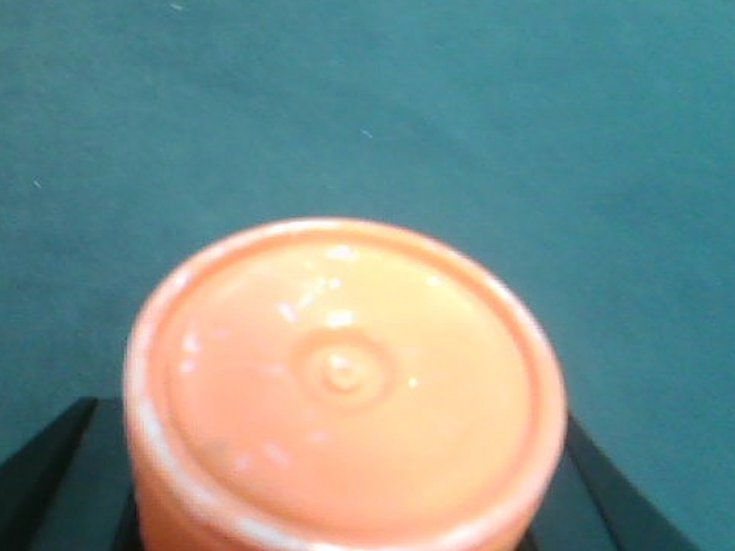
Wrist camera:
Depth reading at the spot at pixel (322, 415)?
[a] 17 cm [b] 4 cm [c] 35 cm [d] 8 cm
[d] 8 cm
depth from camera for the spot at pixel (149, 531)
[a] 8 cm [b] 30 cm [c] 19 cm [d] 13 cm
[a] 8 cm
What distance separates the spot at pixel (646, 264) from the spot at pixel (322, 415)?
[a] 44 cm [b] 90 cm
[a] 44 cm
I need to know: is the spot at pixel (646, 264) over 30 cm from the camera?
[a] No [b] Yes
[b] Yes
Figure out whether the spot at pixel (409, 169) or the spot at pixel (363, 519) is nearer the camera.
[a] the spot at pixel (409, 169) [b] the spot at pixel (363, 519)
[b] the spot at pixel (363, 519)
